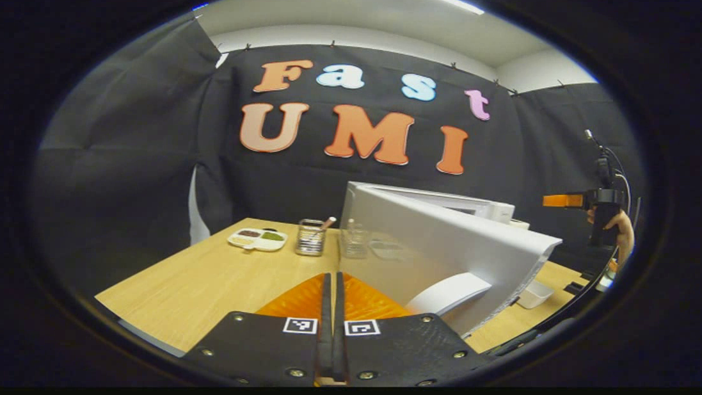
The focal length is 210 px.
Q1. Estimate the camera's range to the point at 275,93.
a) 55.4 centimeters b) 86.6 centimeters
A1. b) 86.6 centimeters

Q2. Estimate the camera's range to the point at 340,209.
a) 185.0 centimeters b) 95.1 centimeters c) 48.9 centimeters
A2. b) 95.1 centimeters

Q3. Estimate the camera's range to the point at 275,328.
a) 6.4 centimeters b) 3.0 centimeters
A3. a) 6.4 centimeters

Q4. Estimate the camera's range to the point at 260,224.
a) 158.6 centimeters b) 78.8 centimeters
A4. b) 78.8 centimeters

Q5. Estimate the camera's range to the point at 474,190.
a) 151.2 centimeters b) 231.6 centimeters c) 98.7 centimeters d) 354.7 centimeters
A5. c) 98.7 centimeters

Q6. Estimate the camera's range to the point at 324,182.
a) 37.8 centimeters b) 144.2 centimeters c) 59.1 centimeters d) 92.3 centimeters
A6. d) 92.3 centimeters

Q7. The point at 313,208 — depth?
a) 64.1 centimeters b) 139.0 centimeters c) 94.4 centimeters d) 43.6 centimeters
A7. c) 94.4 centimeters

